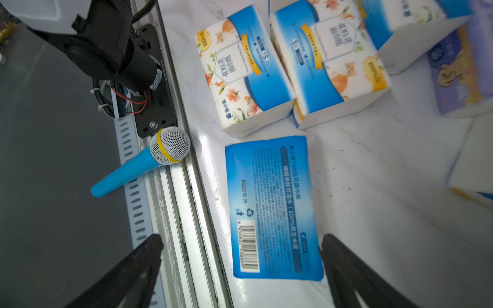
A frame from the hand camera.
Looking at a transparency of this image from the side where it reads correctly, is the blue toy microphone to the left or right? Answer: left
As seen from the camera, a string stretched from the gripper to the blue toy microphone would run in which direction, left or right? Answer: left
